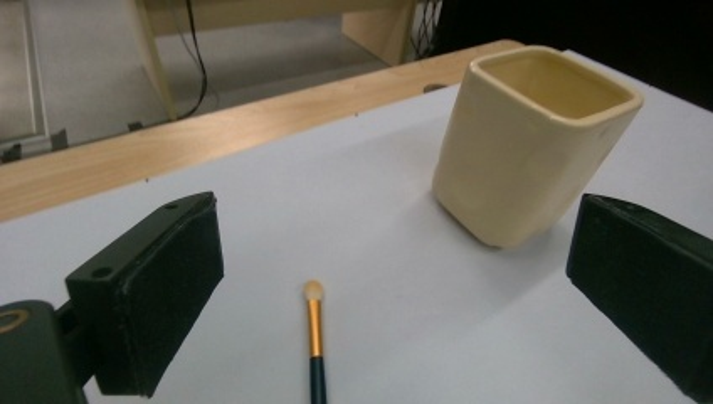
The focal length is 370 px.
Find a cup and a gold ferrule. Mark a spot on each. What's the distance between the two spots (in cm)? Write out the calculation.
Cup: at (543, 113), depth ≈ 18.8 cm
Gold ferrule: at (313, 303), depth ≈ 21.7 cm
Difference across the image ≈ 16.2 cm
Depth difference = 21.7 - 18.8 = 2.9 cm
Straight-line distance = √(difference across the image² + depth difference²) = √(16.2² + 2.9²) = 16.5 cm
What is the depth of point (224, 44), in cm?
209.5
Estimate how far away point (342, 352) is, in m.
0.205
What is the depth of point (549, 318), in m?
0.231
